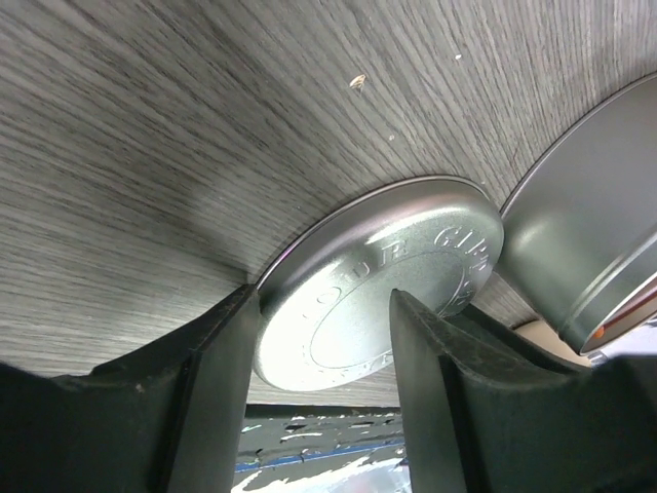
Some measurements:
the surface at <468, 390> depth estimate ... 6.8 centimetres.
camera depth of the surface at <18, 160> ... 8.4 centimetres.
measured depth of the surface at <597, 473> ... 4.2 centimetres.
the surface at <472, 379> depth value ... 6.7 centimetres.
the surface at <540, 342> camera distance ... 35.9 centimetres.
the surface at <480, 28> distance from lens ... 11.5 centimetres.
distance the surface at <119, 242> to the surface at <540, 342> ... 36.1 centimetres.
